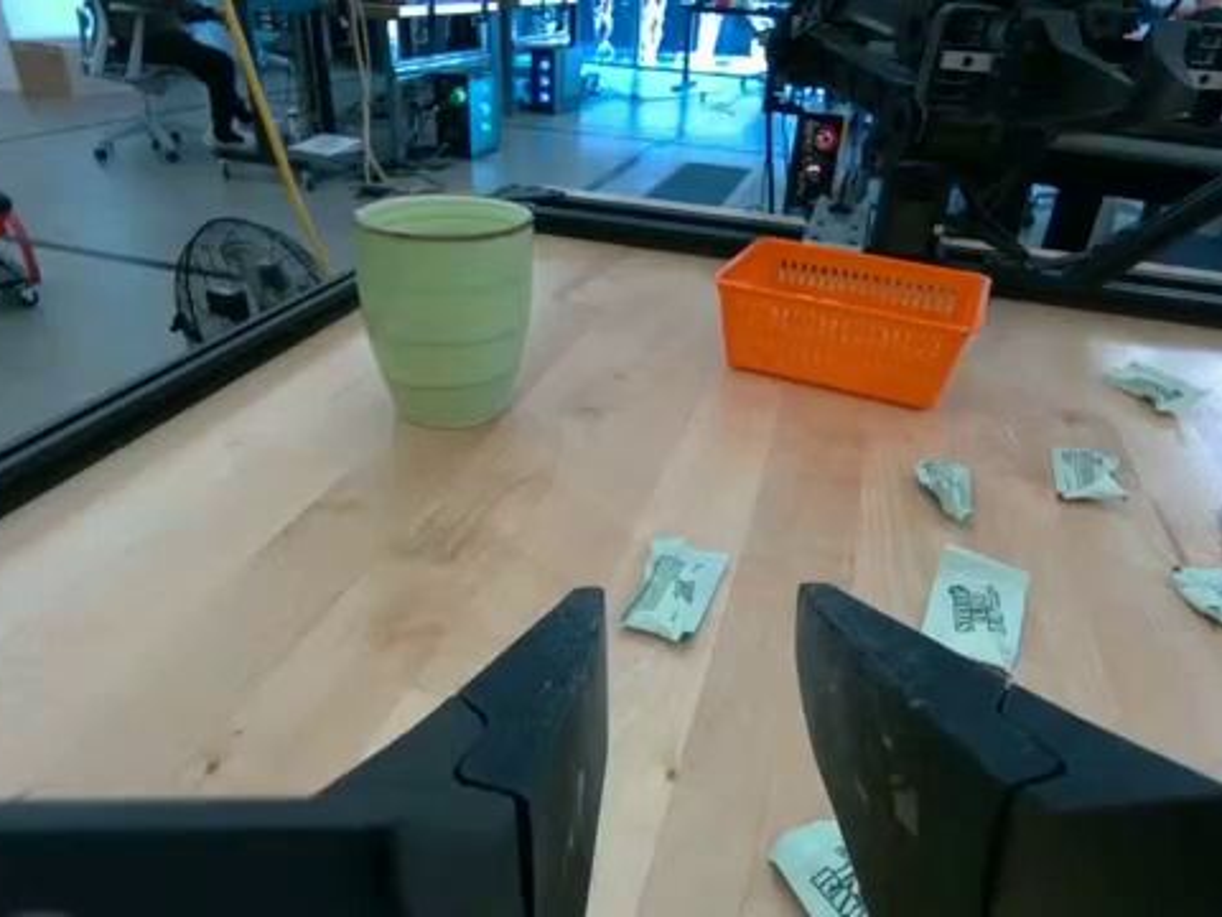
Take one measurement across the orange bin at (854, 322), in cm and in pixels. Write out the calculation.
True size: about 13.4 cm
Endpoints: (722, 300), (963, 343)
Size in pixels = sqrt((963 - 722)^2 + (343 - 300)^2) = 245 px
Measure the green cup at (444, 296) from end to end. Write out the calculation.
True size: about 11.9 cm
Endpoints: (444, 197), (444, 426)
Size in pixels = 426 - 197 = 229 px
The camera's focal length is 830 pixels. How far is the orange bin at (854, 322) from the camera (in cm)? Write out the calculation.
Depth = focal length * true size / size in pixels = 830 * 13.4 / 245 = 45.4 cm
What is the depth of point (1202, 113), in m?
0.485
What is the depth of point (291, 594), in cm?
31.0
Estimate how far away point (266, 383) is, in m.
0.462
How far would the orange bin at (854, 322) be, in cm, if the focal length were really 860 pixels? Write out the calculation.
Depth = focal length * true size / size in pixels = 860 * 13.4 / 245 = 47.0 cm
